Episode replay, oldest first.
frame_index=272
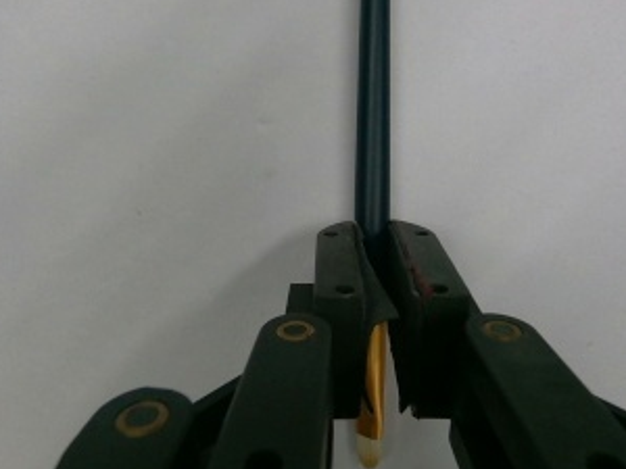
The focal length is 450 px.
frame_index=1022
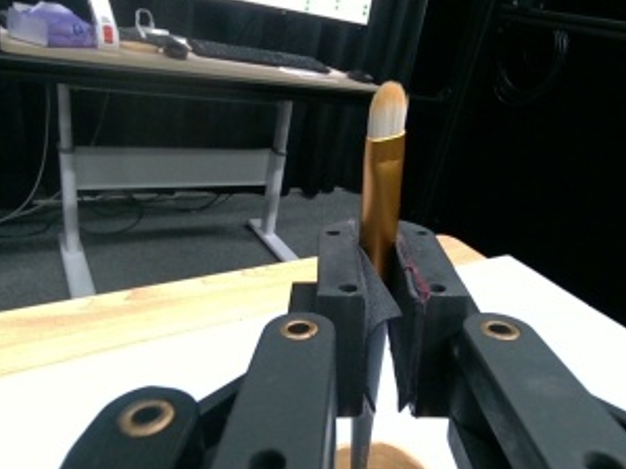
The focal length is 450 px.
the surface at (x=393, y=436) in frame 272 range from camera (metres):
0.10
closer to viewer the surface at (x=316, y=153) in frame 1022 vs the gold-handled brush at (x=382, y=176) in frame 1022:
gold-handled brush at (x=382, y=176) in frame 1022
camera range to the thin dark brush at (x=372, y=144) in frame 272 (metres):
0.11
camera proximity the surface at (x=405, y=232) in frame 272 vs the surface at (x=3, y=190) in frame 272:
surface at (x=405, y=232) in frame 272
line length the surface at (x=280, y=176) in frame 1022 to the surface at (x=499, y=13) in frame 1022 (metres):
0.94
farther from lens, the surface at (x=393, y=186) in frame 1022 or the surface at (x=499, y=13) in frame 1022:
surface at (x=499, y=13) in frame 1022
